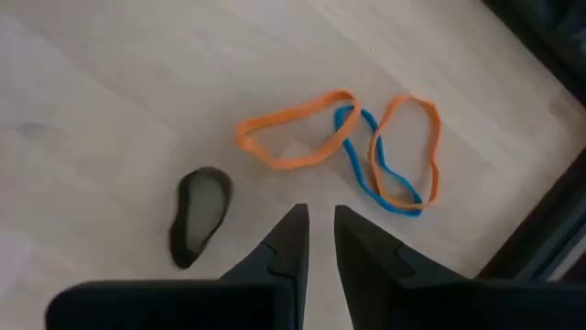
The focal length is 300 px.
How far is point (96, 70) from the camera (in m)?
0.149
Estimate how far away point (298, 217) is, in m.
0.093
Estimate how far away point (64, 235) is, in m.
0.162
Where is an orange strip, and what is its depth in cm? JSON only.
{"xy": [399, 100], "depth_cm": 16.7}
